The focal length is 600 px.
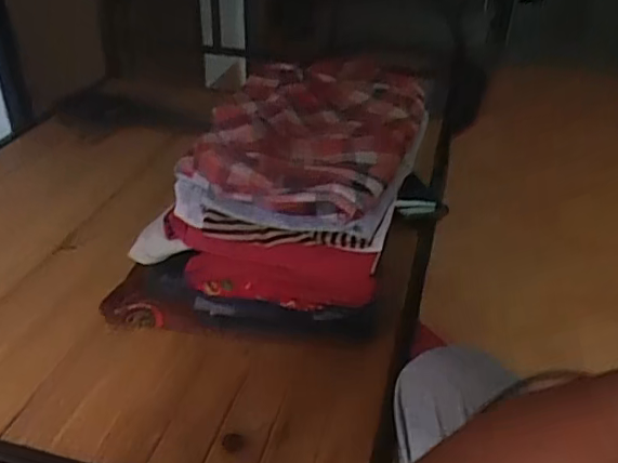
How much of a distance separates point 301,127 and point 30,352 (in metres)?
0.380

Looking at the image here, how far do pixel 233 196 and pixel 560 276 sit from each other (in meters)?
1.037

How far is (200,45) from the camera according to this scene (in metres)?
1.296

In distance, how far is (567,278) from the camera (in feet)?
4.548

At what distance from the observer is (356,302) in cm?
66.5

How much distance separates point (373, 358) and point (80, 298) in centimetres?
35.1

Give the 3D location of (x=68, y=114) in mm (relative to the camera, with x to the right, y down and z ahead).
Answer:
(-428, -209, 1069)

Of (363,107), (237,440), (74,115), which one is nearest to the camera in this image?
(237,440)

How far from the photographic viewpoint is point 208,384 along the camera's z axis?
66.8 cm

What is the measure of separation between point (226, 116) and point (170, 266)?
185 millimetres

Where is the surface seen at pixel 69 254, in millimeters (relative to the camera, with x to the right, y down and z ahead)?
(-309, 30, 775)

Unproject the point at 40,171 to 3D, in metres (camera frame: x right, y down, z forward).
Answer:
(-0.549, -0.123, 1.228)

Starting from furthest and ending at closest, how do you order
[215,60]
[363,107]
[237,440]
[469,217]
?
[215,60], [469,217], [363,107], [237,440]

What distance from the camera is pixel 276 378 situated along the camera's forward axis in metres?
0.648

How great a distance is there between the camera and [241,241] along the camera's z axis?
606 millimetres

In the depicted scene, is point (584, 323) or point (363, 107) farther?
point (584, 323)

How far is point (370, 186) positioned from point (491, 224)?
28.49 inches

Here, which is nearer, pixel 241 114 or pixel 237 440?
pixel 237 440

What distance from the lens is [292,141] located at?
62.0cm

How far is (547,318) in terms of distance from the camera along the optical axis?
1.380m

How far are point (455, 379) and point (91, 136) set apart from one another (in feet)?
2.753

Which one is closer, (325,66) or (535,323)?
(325,66)

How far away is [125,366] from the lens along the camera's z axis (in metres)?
0.668
